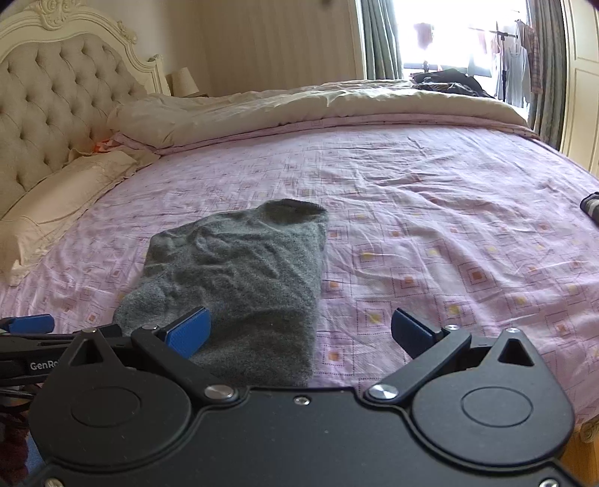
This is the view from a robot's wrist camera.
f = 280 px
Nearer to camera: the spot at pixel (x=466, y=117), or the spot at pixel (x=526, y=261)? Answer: The spot at pixel (x=526, y=261)
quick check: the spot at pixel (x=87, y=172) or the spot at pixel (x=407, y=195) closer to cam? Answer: The spot at pixel (x=407, y=195)
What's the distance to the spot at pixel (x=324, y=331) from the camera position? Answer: Approx. 24.6 cm
